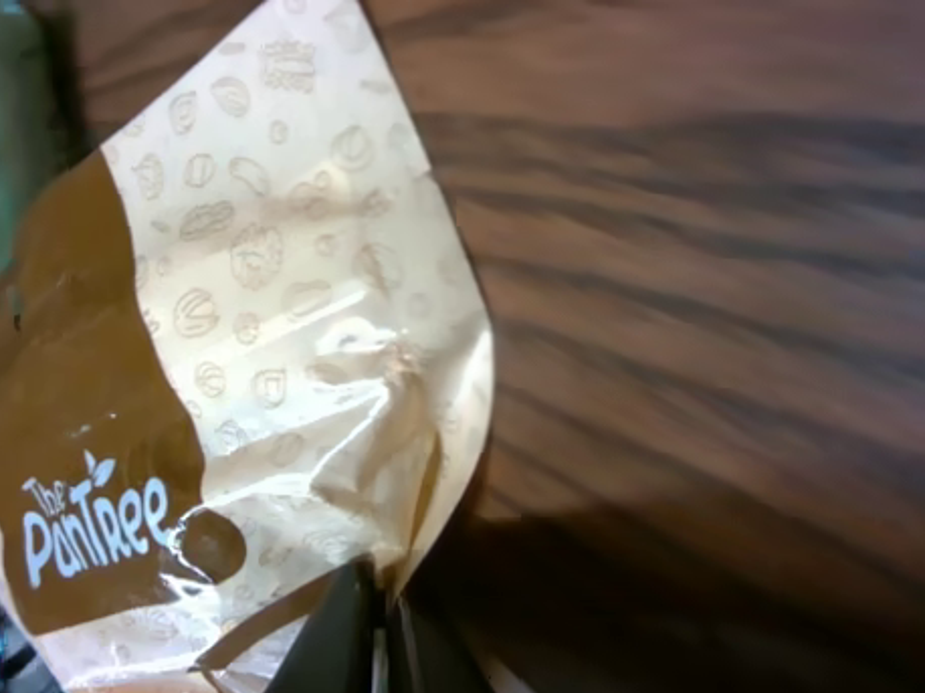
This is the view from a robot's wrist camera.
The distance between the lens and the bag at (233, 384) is 9.5 cm.
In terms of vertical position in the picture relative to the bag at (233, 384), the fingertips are further down.
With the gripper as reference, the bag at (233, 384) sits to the left.
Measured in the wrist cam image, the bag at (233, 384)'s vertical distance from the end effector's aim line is 2.8 cm up.
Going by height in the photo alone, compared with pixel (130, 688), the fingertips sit higher.
